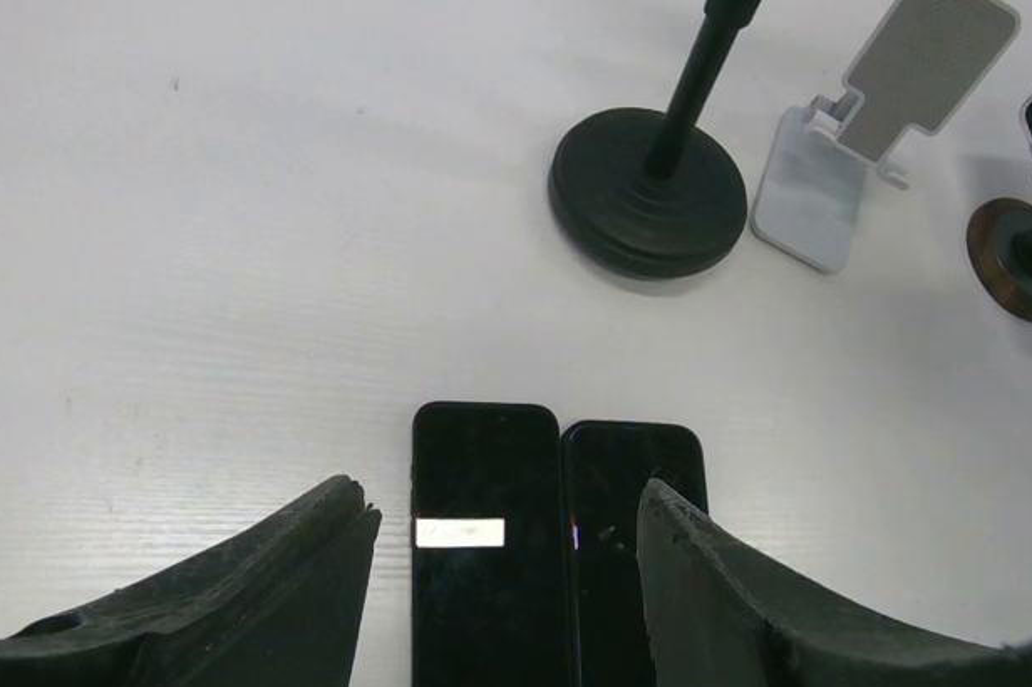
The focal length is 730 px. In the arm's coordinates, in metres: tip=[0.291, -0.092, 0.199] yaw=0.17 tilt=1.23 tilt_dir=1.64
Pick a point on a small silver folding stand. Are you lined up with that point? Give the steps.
Small silver folding stand: pixel (935, 46)
Where the gripper would land if it went straight down: (398, 580)
Offset right in the picture ≈ 0.253 m
Offset up in the picture ≈ 0.276 m
Picture right, in the arm's axes = (cos(yaw), sin(yaw)) = (cos(0.17), sin(0.17)) = (0.986, 0.169)
Picture up, in the arm's axes = (-sin(yaw), cos(yaw)) = (-0.169, 0.986)
Move = offset right · picture right + offset up · picture up = 0.253 · (0.986, 0.169) + 0.276 · (-0.169, 0.986) = (0.203, 0.315) m
Goal = tip + move = (0.291, -0.092) + (0.203, 0.315) = (0.494, 0.223) m
Distance to move = √(0.203² + 0.315²) = 0.375 m
Lined up (within 0.02 m)? 0.375 ≥ 0.02, so no
